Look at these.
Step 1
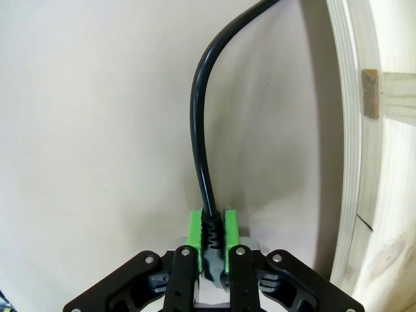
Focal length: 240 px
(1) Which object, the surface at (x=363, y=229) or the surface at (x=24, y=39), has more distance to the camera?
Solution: surface at (x=24, y=39)
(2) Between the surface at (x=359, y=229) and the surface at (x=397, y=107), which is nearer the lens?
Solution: surface at (x=397, y=107)
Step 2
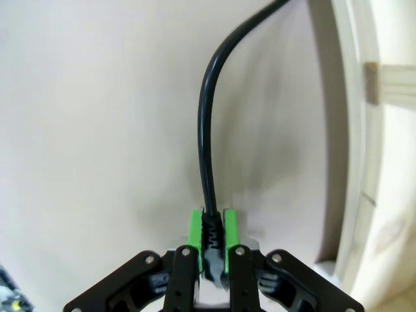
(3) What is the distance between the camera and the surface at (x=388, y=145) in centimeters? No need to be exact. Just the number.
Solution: 9
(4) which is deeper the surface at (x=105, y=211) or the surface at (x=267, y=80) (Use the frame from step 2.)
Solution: surface at (x=105, y=211)
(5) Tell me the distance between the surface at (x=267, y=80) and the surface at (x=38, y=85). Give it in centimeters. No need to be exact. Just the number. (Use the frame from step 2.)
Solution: 17
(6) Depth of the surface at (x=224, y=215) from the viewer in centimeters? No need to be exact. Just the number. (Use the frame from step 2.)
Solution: 13
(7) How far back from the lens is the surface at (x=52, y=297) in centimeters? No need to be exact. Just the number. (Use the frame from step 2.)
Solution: 23
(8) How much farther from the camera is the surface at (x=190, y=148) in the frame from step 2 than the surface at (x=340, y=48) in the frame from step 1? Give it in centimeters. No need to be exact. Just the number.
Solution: 7
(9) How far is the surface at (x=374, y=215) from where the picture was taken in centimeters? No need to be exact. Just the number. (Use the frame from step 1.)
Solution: 9
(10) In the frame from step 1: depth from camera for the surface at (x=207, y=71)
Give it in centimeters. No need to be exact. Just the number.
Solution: 11
